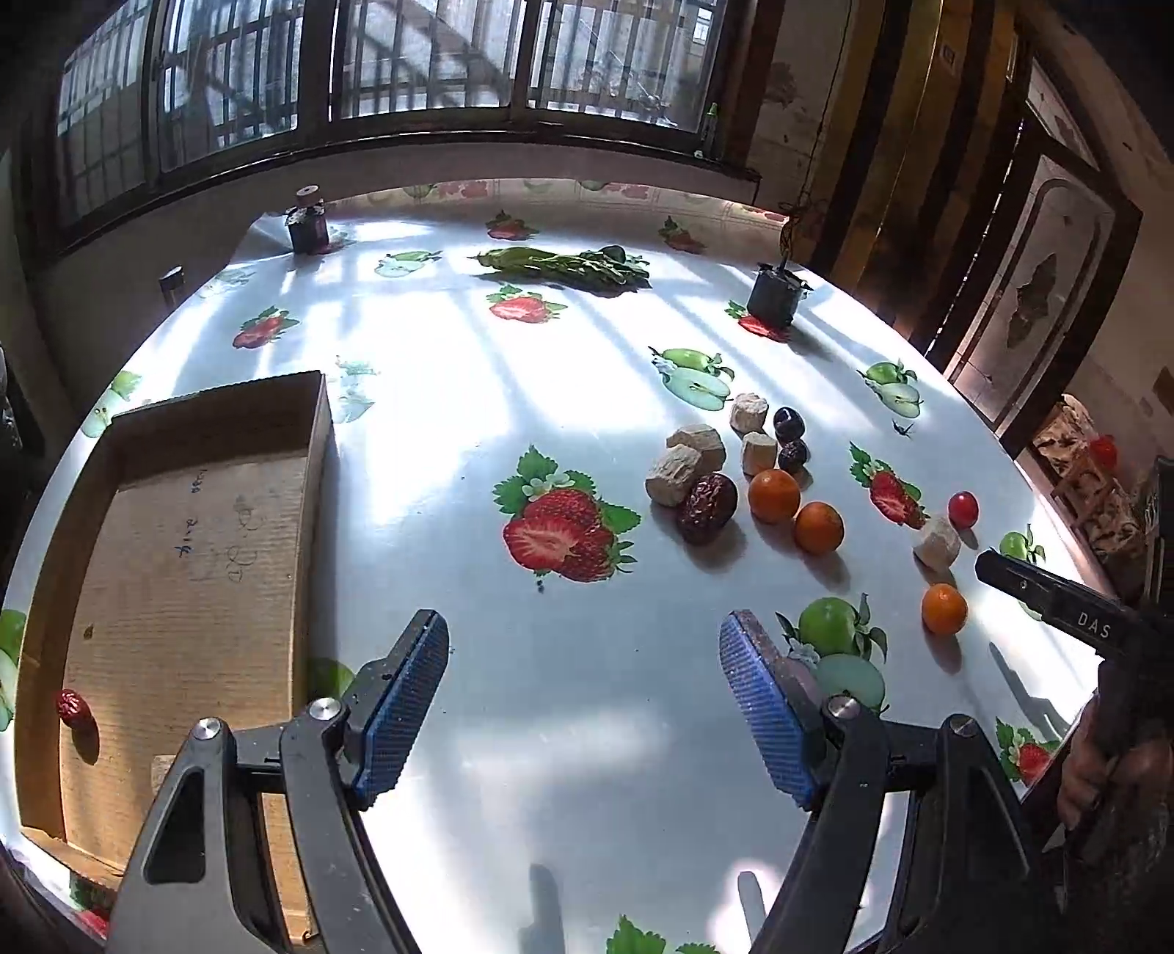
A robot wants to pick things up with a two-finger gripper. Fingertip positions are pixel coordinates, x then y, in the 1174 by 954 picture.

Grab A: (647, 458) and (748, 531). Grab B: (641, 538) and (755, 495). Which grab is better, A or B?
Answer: A

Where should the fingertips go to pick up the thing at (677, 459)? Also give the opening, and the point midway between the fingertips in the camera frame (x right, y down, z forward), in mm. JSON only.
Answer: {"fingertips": [[646, 542], [718, 467]], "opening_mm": 82, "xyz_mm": [58, 4, 254]}

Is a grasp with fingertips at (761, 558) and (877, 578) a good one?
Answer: No

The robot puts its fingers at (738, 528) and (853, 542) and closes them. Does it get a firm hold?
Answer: Yes

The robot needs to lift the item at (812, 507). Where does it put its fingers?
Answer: [[776, 542], [803, 503]]

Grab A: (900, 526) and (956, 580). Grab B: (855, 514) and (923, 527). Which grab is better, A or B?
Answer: A

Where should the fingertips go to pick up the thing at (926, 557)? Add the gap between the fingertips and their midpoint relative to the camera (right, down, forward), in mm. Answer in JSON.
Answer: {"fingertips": [[906, 522], [952, 582]], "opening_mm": 58, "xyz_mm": [250, 42, 255]}

